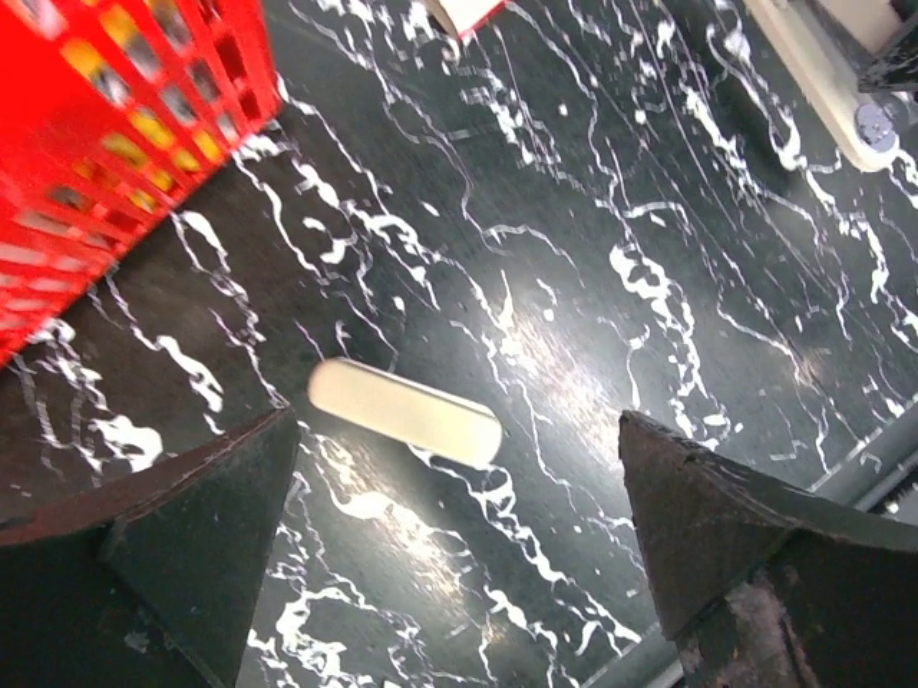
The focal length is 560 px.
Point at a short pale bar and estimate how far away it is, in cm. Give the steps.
Location: (406, 412)
Edges: (310, 380), (500, 445)
Size in the image = √((500 - 310)² + (445 - 380)²) = 201 px
True size ≈ 10.5 cm
Depth = focal length × true size / size in the image = 560 × 10.5 / 201 = 29.3 cm
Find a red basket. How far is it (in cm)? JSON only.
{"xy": [129, 129], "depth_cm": 22.1}
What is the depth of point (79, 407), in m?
0.32
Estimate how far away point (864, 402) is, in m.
0.36
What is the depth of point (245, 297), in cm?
32.6
